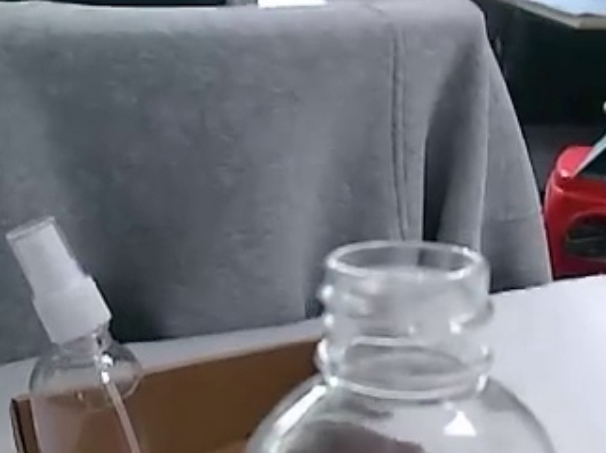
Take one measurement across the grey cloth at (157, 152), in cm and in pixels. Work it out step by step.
Actual size ≈ 19.4 cm
Endpoints: (157, 10), (157, 337)
Size in the image = 337 − 10 = 327 px
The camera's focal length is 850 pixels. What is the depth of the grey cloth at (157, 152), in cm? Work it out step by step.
Distance = focal length × actual size / size in the image = 850 × 19.4 / 327 = 50.4 cm
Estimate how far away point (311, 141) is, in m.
0.498
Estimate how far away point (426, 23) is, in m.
0.486
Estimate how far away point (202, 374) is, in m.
0.416
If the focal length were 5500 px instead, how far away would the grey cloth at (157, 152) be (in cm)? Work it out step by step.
Distance = focal length × actual size / size in the image = 5500 × 19.4 / 327 = 326.3 cm
